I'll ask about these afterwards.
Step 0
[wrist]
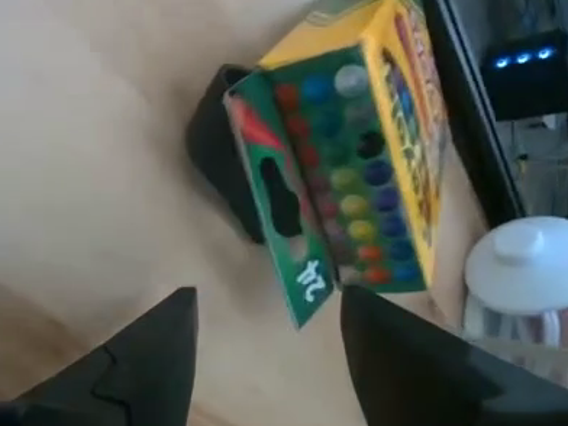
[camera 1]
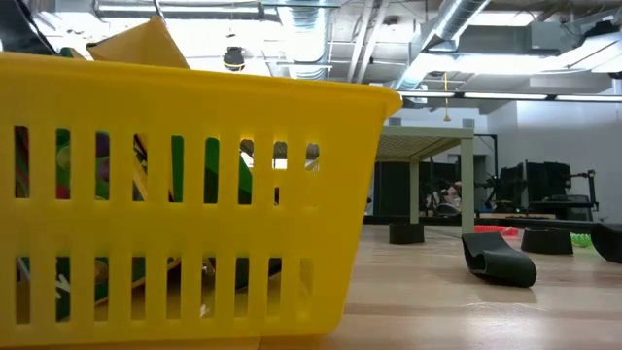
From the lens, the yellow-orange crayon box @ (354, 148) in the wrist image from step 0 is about 122 mm away.
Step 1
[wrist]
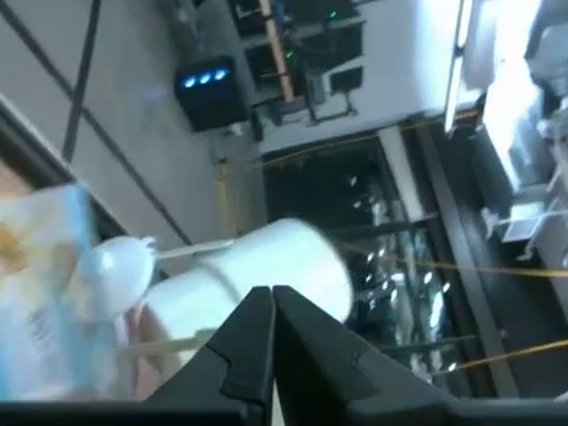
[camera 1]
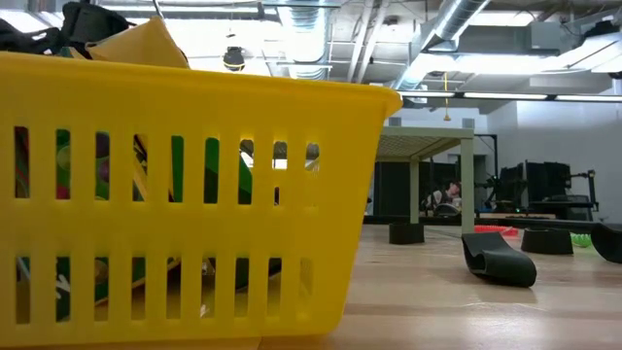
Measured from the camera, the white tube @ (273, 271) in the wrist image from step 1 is 345 mm away.
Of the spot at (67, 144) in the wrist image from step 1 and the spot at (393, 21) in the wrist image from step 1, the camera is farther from the spot at (393, 21) in the wrist image from step 1.
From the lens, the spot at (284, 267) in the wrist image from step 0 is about 120 mm away.
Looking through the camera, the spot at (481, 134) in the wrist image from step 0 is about 288 mm away.
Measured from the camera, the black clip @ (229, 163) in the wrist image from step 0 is 121 mm away.
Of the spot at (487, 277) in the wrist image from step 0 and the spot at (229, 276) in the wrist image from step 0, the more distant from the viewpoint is the spot at (487, 277) in the wrist image from step 0.
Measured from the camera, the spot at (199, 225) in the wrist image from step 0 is 127 mm away.
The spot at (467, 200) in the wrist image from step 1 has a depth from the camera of 4210 mm.
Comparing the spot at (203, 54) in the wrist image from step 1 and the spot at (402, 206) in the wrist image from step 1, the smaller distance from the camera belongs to the spot at (203, 54) in the wrist image from step 1.
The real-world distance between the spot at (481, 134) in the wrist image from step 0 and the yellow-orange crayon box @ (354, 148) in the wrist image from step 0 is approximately 194 mm.
